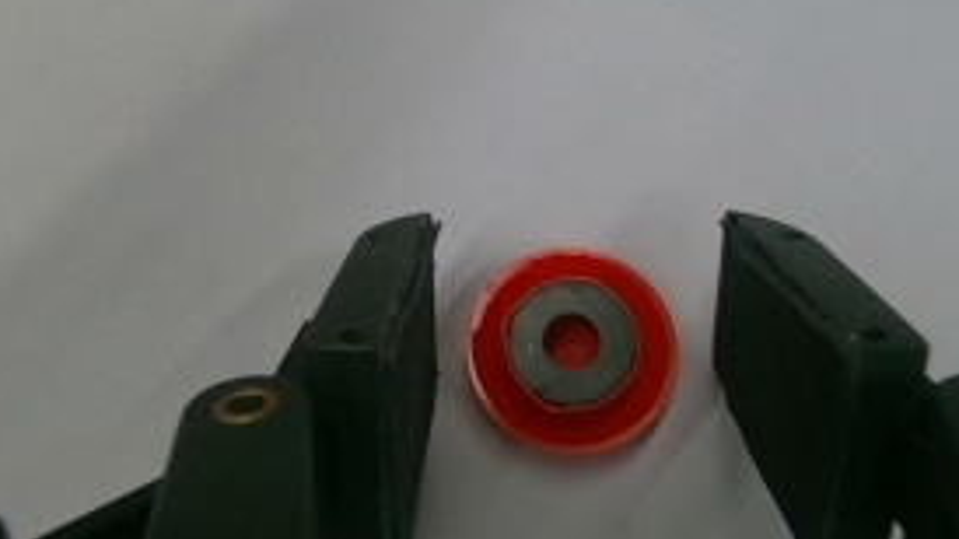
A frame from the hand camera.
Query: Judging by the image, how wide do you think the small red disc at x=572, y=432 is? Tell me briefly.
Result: Roughly 2.8 cm.
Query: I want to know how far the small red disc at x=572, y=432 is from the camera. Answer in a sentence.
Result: It's 10.2 cm away.
